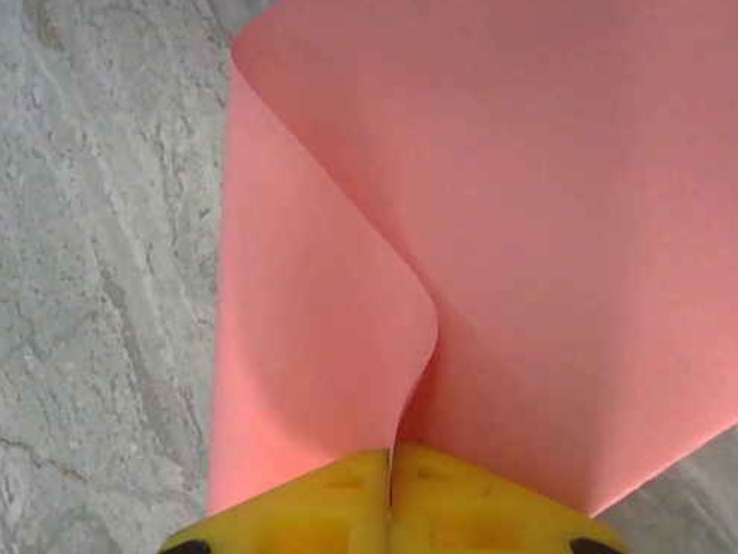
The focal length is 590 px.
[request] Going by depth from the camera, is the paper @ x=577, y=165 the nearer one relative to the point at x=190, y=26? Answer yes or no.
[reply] yes
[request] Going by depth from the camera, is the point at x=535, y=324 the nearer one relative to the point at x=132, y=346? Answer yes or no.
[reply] yes
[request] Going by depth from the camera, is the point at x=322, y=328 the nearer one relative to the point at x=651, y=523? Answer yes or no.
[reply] no
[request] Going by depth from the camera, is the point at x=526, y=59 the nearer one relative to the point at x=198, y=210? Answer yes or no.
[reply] yes
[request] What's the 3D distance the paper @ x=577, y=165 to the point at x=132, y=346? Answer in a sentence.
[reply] That's roughly 101 mm.
